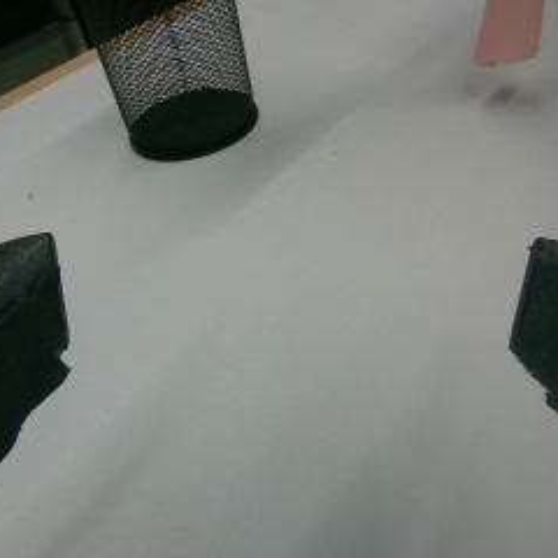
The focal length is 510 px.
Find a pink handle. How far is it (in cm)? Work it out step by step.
Location: (508, 45)
Edge pixels: (480, 32), (540, 32)
Size in the image = 540 − 480 = 60 px
True size ≈ 3.0 cm
Distance from the camera = focal length × true size / size in the image = 510 × 3.0 / 60 = 25.5 cm
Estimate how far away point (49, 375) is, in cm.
8.6
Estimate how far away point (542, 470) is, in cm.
13.8
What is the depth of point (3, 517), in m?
0.16
